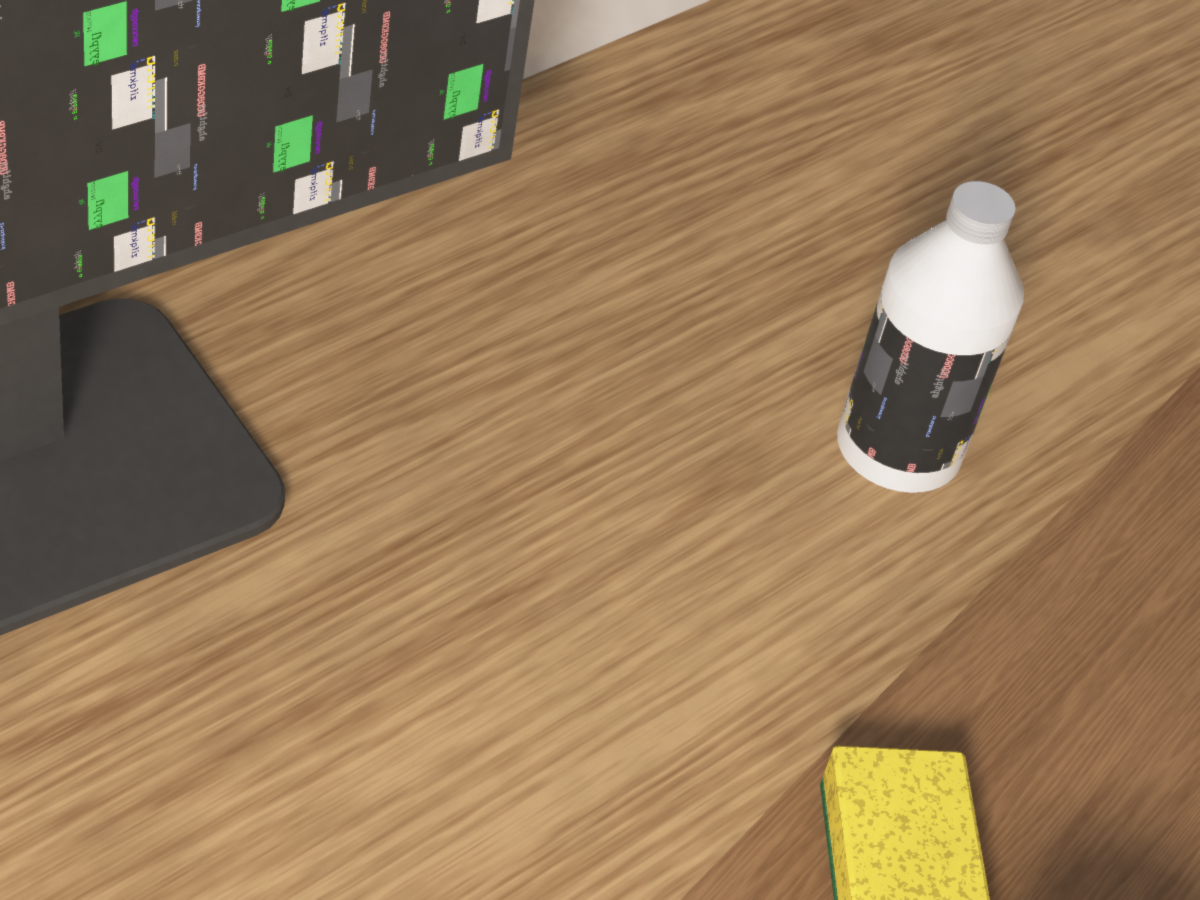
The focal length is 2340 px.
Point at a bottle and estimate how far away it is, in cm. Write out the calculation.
Pixel: (934, 346)
Endpoints: (874, 311), (1001, 359)
Size in the image = √((1001 − 874)² + (359 − 311)²) = 136 px
True size ≈ 6.6 cm
Depth = focal length × true size ÷ size in the image = 2340 × 6.6 ÷ 136 = 113.6 cm
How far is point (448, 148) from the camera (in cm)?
113.5
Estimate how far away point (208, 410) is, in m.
1.162
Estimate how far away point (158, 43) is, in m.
0.982
